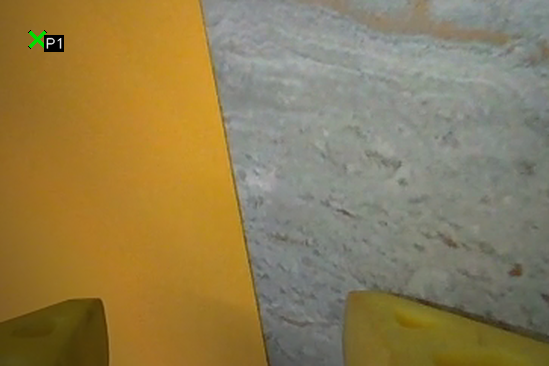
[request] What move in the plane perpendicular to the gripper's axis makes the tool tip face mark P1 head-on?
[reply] 3.9 centimeters left / 3.1 centimeters up
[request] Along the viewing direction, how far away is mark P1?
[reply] approximately 12.3 centimeters
